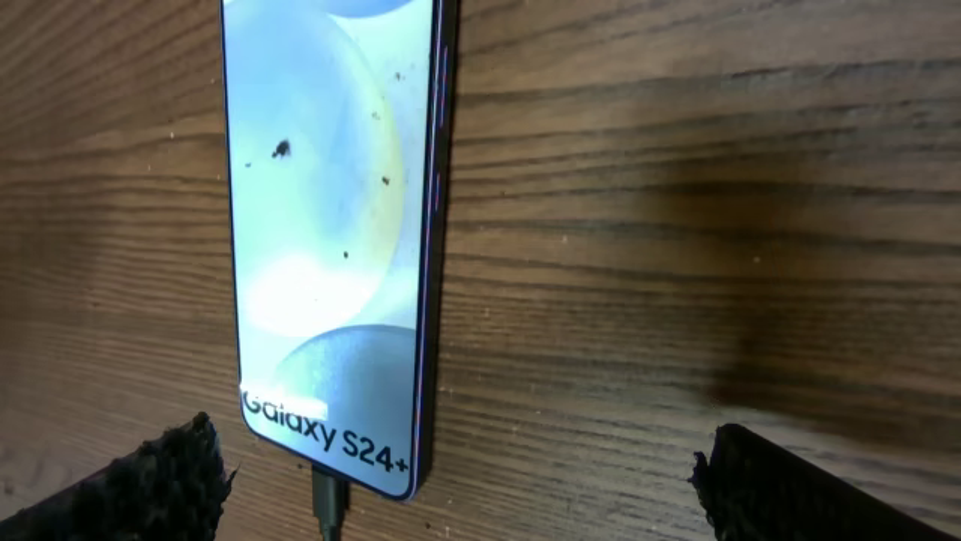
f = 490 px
- From the hand camera, give the phone seen at [338, 65]'s vertical offset from the gripper centerline. I need it in millimetres.
= up 67
- Tool tip moves 30mm along its heading. Still short of the phone seen at [338, 65] afterwards?
= yes
- How far do the fingertips need to slide left or right to match up with the phone seen at [338, 65] (millimetres)?
= left 36
